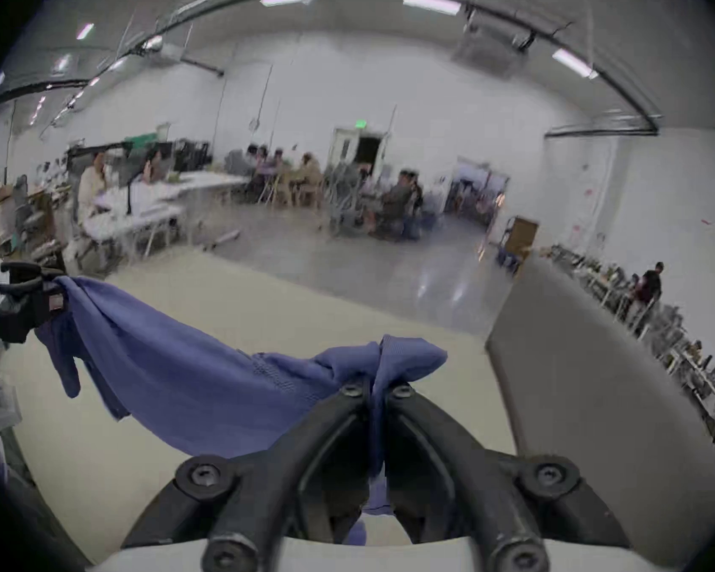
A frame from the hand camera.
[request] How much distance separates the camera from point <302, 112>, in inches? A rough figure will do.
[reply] 219 in
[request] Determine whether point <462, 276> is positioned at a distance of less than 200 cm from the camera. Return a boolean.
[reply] false
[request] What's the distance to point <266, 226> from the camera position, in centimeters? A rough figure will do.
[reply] 350 cm
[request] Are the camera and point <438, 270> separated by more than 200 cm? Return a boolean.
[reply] true
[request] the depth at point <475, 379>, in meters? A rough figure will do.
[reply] 0.87 m
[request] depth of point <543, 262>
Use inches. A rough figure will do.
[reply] 31 in
